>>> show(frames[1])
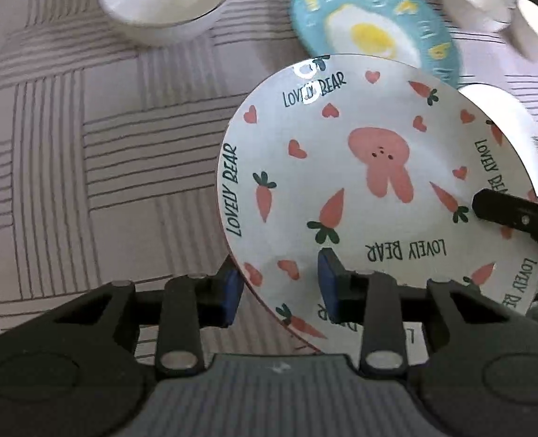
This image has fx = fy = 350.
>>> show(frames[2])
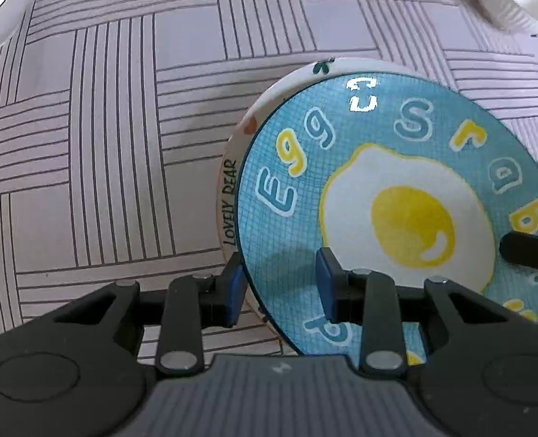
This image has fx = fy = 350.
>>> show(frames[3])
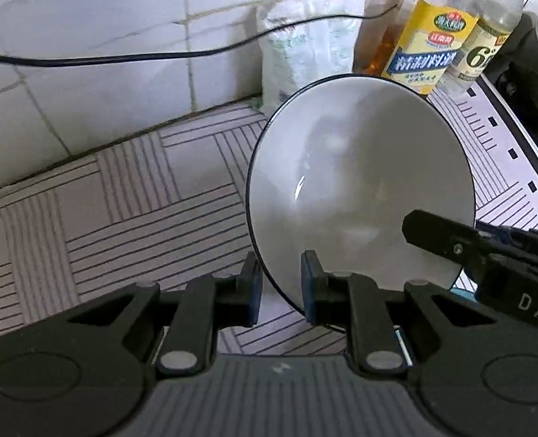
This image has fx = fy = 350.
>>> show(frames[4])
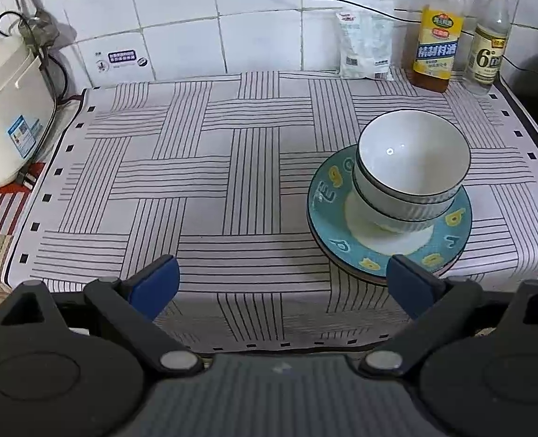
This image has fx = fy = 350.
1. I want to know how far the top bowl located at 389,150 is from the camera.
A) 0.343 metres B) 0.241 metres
A
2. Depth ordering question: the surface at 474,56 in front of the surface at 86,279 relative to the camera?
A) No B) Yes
A
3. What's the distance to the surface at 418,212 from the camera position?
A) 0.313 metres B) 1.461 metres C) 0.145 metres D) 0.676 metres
A
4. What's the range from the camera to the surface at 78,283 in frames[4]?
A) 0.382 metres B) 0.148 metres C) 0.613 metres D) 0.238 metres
A
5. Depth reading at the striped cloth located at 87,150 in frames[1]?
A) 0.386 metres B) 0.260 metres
B
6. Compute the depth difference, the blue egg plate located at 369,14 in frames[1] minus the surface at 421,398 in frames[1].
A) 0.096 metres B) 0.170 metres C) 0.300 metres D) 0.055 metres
C
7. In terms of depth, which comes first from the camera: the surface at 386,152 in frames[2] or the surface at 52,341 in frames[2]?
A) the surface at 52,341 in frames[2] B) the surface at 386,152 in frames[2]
A
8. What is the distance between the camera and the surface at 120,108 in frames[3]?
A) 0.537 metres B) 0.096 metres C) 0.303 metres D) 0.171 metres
C
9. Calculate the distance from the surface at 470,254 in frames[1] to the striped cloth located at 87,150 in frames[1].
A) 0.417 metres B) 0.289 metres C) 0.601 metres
B
